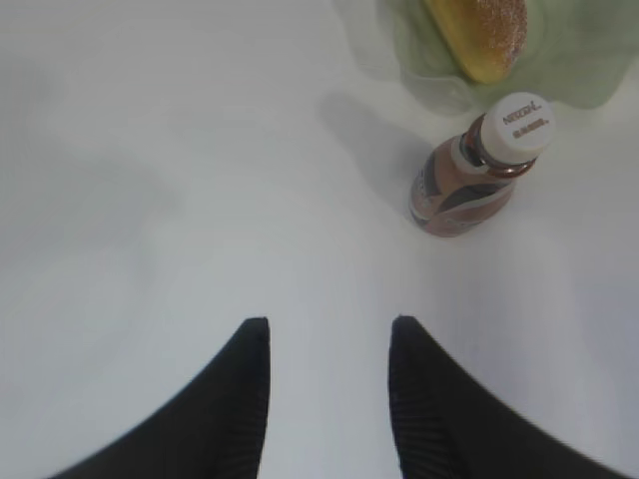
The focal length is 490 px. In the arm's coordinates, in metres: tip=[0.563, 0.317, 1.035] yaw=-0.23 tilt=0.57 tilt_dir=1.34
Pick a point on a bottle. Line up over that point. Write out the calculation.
Bottle: at (464, 184)
Spot straight below the gripper: (323, 335)
Offset right in the image ≈ 0.080 m
Offset up in the image ≈ 0.089 m
Image right, in the arm's axes = (cos(yaw), sin(yaw)) = (cos(-0.23), sin(-0.23)) = (0.974, -0.228)
Image up, in the arm's axes = (-sin(yaw), cos(yaw)) = (0.228, 0.974)
Move = offset right × image right + offset up × image up = 0.080 × (0.974, -0.228) + 0.089 × (0.228, 0.974) = (0.098, 0.068) m
Goal = tip + move = (0.563, 0.317) + (0.098, 0.068) = (0.661, 0.385) m
Length of the move = √(0.098² + 0.068²) = 0.119 m
Lined up before the move (within 0.02 m)? 0.119 ≥ 0.02, so no
